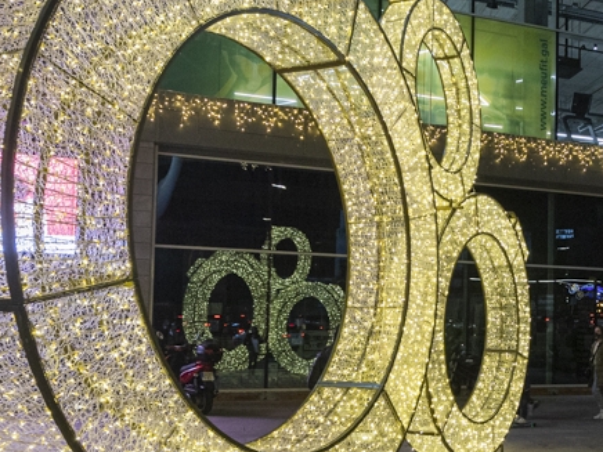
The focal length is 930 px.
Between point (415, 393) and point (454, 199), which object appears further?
point (454, 199)

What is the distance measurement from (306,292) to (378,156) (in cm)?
975

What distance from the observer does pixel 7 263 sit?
11.9ft

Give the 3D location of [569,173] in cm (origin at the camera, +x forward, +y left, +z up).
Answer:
(1718, -503, 99)

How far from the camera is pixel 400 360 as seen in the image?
20.7ft

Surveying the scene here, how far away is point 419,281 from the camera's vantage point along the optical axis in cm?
650

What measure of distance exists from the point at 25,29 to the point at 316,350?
40.8 feet

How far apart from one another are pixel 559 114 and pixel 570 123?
0.33 m

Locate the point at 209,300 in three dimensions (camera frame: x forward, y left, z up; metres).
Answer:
(15.08, 1.45, -1.19)

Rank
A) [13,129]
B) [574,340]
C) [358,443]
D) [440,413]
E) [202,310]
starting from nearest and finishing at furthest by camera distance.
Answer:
[13,129] → [358,443] → [440,413] → [202,310] → [574,340]

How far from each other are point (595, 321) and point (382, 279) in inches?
523

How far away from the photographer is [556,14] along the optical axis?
18.6m

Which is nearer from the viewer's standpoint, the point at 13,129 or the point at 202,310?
the point at 13,129

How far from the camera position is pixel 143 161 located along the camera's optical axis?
47.2 ft

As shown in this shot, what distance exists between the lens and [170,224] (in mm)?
14960

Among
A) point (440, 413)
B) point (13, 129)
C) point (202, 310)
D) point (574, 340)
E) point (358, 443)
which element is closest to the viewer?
point (13, 129)

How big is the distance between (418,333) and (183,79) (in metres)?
9.34

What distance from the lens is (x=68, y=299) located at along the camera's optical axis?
3.89m

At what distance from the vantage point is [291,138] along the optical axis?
14975 mm

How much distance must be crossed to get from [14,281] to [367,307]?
3.12 meters

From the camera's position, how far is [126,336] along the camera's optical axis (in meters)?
4.15

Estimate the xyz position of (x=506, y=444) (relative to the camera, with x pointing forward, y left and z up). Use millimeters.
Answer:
(10664, -2388, -2548)
